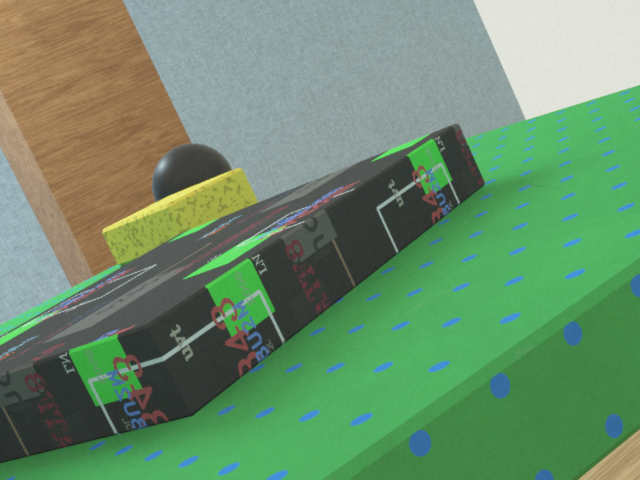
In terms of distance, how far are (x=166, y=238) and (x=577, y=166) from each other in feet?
1.207

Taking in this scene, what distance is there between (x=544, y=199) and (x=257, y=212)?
0.429 ft

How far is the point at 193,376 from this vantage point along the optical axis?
0.277m

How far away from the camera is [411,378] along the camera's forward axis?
0.727 feet

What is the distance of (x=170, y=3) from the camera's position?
3.849 meters

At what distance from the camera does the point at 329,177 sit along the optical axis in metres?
0.433

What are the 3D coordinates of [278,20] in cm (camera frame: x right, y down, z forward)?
(-15.8, -83.8, 423.3)

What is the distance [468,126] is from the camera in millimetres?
4983

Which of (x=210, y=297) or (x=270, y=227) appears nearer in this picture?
(x=210, y=297)

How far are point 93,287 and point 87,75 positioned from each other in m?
1.549

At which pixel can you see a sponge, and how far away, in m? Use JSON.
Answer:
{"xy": [178, 215], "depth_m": 0.671}

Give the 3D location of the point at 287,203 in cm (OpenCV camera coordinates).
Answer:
(-1.2, -1.3, 40.8)

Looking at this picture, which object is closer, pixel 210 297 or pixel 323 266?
pixel 210 297

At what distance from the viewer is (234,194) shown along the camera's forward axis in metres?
0.697

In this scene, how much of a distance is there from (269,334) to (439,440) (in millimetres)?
110

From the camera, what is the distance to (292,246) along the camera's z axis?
320mm

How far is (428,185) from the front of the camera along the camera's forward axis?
0.384 m

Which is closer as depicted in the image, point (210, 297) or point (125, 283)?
point (210, 297)
